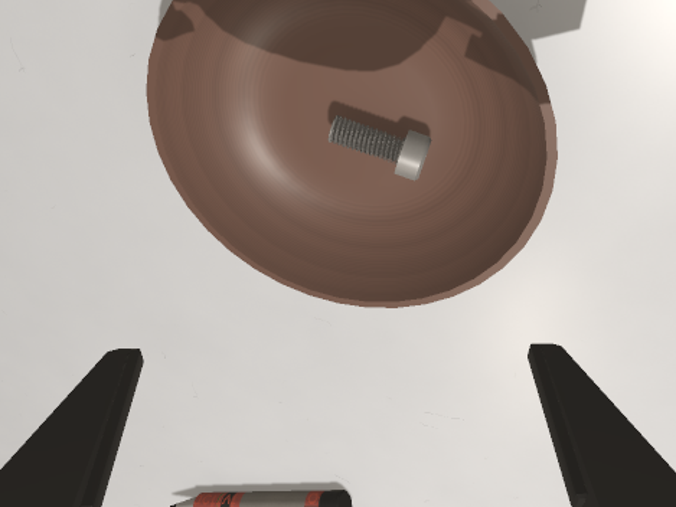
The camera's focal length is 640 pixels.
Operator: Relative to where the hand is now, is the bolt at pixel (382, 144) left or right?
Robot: right
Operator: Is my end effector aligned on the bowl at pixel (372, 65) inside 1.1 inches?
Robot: yes
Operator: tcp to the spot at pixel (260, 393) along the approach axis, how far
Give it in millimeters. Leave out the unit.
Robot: 128
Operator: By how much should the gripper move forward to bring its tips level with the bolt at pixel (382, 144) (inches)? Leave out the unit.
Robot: 3.9
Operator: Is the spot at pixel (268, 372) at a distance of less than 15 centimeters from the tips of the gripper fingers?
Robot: no
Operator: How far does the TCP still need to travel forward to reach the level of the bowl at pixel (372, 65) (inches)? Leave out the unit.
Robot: 4.4
